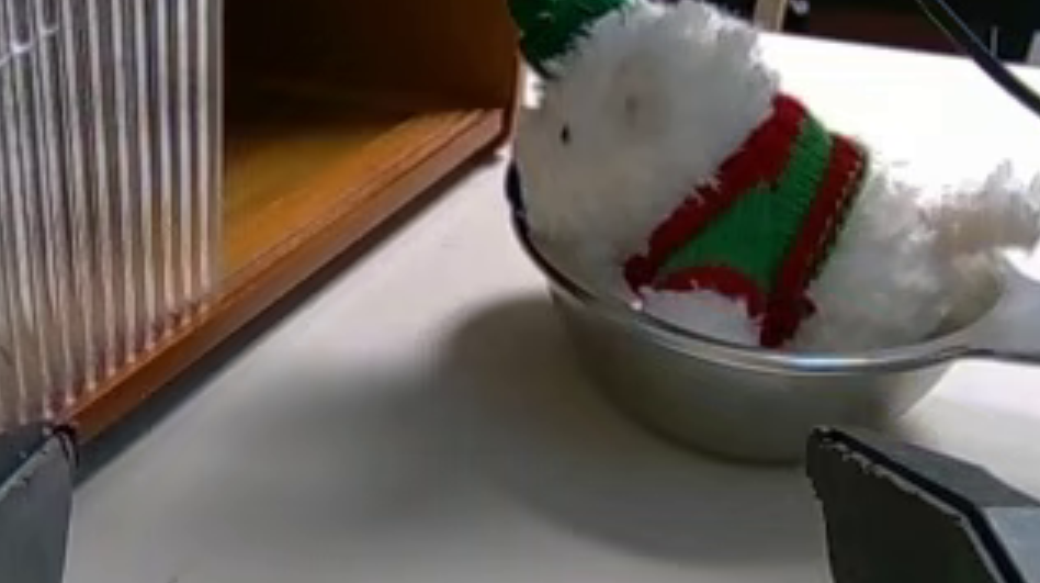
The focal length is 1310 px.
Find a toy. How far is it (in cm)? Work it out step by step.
Position in the image: (686, 186)
Edge pixels: (659, 318), (778, 80)
Size in pixels = √((778 − 659)² + (318 − 80)²) = 266 px
True size ≈ 6.3 cm
Depth = focal length × true size ÷ size in pixels = 1310 × 6.3 ÷ 266 = 31.0 cm
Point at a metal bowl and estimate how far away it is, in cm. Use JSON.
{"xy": [738, 400], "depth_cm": 29.6}
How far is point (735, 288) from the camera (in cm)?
31.1
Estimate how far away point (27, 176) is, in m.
0.26
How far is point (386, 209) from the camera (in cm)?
41.7
